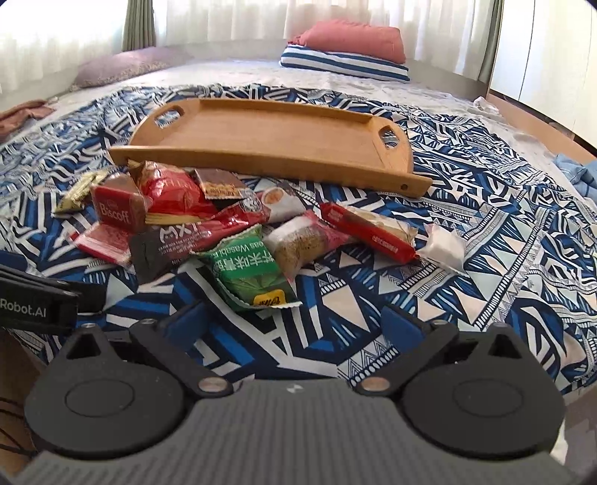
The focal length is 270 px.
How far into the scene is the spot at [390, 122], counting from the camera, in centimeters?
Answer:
40.2 cm
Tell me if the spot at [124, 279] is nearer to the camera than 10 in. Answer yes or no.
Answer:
yes
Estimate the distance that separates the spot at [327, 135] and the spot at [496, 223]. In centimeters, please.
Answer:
26.5 cm
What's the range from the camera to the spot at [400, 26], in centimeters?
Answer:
125.9 cm
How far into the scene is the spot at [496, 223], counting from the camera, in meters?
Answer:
0.253 m
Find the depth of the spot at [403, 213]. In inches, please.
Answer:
10.2 in
